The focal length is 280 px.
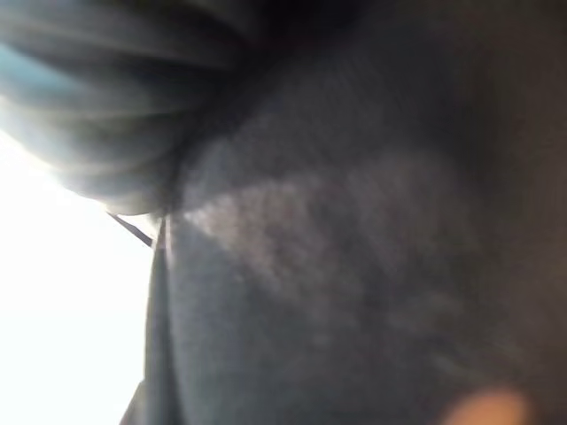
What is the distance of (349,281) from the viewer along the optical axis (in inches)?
3.00

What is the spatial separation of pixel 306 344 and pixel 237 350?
2.0 centimetres

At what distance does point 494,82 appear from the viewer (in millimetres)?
68

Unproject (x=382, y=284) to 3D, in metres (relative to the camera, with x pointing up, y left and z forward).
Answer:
(-0.016, -0.030, 0.074)

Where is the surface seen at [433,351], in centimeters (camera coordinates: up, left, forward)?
(-3.1, -4.1, 7.0)

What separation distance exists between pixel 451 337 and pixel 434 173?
0.133ft

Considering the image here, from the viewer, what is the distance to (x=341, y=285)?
77mm

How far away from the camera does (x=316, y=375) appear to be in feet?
0.246

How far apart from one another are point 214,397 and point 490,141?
101 millimetres

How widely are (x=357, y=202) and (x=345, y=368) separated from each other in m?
0.044

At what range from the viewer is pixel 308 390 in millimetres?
75

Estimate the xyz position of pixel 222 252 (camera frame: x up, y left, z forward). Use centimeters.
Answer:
(-0.8, 1.5, 8.8)

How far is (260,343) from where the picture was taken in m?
0.080

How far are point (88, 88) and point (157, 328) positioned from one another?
75 mm

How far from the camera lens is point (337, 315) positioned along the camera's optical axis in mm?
76

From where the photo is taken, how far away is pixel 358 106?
7.7 centimetres

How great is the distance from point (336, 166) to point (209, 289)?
5.3 centimetres

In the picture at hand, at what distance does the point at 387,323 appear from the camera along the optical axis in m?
0.073
